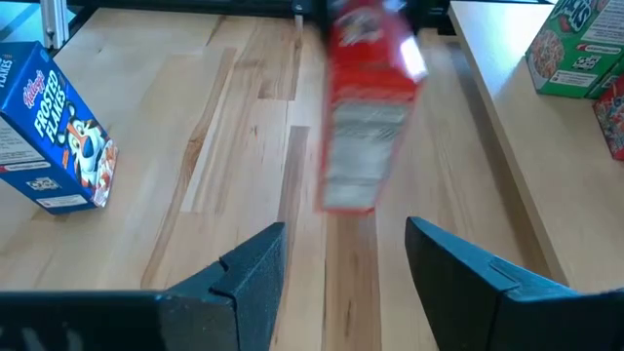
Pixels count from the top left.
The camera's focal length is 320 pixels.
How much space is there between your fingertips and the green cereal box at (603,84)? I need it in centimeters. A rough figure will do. 34 centimeters.
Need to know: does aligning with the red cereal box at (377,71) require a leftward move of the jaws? No.
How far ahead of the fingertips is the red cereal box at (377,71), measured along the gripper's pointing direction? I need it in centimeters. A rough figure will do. 5 centimeters.
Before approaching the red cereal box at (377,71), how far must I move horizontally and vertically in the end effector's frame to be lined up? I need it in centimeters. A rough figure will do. Right 2 centimeters, up 5 centimeters.
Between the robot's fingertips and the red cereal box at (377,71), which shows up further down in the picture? The robot's fingertips.
